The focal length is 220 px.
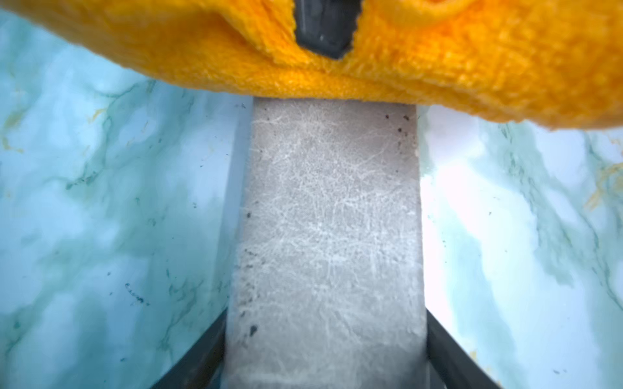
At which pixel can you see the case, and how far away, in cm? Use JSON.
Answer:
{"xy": [330, 236], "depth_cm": 7.1}

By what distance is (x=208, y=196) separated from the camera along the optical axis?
0.373 feet

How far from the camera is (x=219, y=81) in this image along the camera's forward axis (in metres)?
0.069

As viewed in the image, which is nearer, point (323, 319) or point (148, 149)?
point (323, 319)

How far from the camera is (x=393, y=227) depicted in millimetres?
72

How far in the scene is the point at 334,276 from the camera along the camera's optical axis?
0.069 meters

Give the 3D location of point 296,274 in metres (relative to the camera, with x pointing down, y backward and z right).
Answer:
(0.027, -0.069, -0.008)

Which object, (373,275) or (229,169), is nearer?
(373,275)

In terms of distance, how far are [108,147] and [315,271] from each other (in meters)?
0.130

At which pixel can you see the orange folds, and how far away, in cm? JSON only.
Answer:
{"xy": [455, 67], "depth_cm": 5.1}

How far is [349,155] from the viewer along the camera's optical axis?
0.076 metres

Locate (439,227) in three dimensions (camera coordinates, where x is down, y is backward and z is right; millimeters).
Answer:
(22, -115, 62)

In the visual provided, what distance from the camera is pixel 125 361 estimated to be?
99 millimetres

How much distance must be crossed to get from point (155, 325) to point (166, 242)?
0.035 m

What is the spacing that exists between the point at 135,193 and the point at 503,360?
19.9 cm

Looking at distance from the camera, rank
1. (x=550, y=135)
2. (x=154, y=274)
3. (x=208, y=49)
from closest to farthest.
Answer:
1. (x=208, y=49)
2. (x=154, y=274)
3. (x=550, y=135)

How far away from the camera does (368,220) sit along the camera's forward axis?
72mm

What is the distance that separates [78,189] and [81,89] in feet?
0.177

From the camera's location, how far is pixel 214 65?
6.4cm
